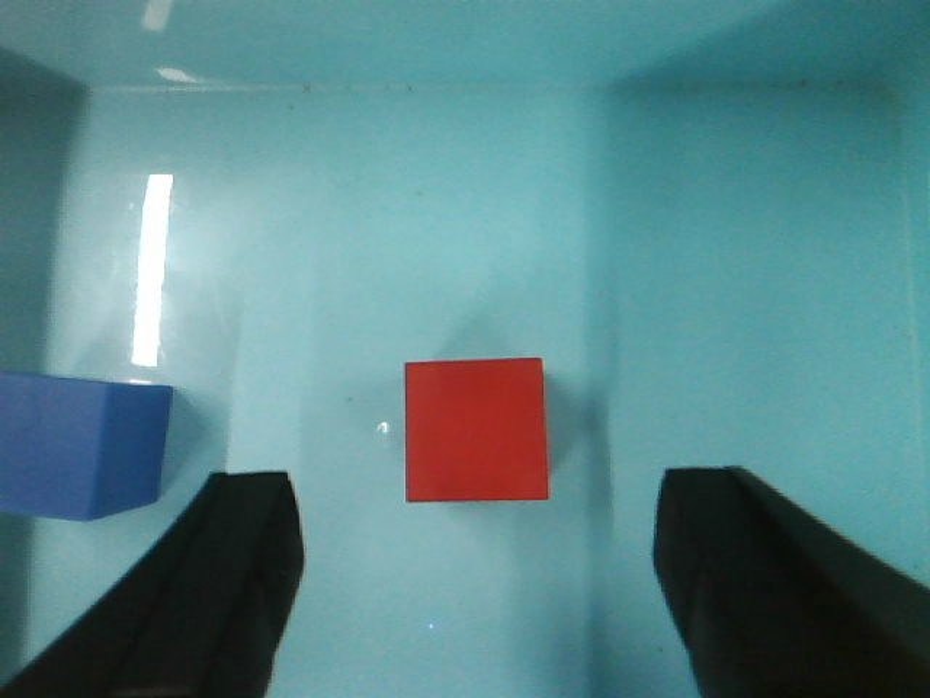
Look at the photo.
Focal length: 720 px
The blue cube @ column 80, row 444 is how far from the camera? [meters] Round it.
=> 0.18 m
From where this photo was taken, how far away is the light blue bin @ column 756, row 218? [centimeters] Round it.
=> 22 cm
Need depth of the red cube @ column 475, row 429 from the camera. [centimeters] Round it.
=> 18 cm
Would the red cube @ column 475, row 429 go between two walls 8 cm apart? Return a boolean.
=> true
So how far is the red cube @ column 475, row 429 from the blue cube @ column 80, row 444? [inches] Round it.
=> 4 in
